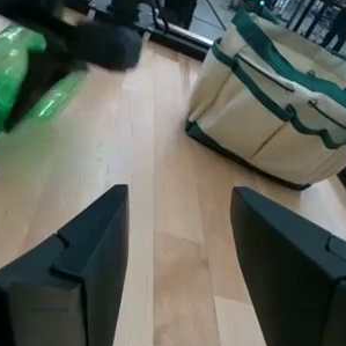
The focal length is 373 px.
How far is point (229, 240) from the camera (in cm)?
34.2
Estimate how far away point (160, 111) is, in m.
0.496
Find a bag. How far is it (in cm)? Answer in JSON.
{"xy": [289, 106], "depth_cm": 38.1}
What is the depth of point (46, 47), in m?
0.286
